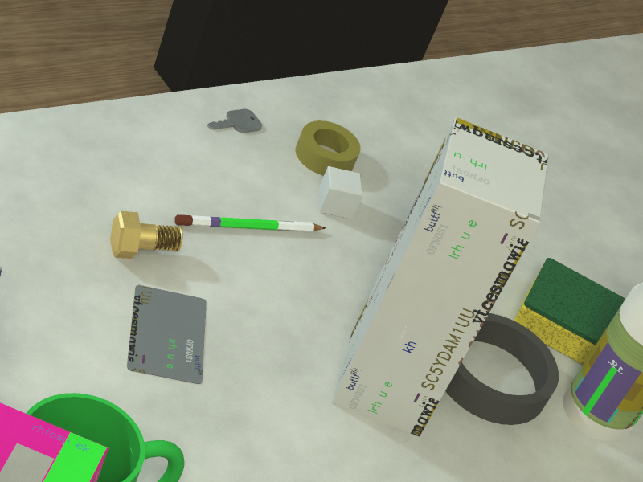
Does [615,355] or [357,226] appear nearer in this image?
[615,355]

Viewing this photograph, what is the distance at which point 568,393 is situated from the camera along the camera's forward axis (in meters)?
1.087

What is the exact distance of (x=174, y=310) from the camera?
1.030 m

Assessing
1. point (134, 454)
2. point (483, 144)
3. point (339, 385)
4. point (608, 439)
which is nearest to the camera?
point (134, 454)

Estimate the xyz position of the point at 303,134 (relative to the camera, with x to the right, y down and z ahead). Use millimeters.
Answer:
(-16, -92, 1211)

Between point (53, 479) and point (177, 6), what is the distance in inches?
87.62

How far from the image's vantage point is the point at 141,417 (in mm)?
947

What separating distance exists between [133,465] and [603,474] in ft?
1.303

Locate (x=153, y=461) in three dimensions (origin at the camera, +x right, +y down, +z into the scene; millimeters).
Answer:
(-110, 145, 923)

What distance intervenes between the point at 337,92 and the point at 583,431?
413 mm

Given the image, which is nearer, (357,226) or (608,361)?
(608,361)

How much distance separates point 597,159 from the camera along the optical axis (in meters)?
1.369

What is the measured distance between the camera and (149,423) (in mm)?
945

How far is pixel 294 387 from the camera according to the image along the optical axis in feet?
3.323

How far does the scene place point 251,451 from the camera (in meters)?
0.955

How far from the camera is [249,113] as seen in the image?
123.6 centimetres

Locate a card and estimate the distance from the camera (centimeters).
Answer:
(167, 335), 101.0 centimeters

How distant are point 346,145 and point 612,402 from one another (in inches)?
13.11
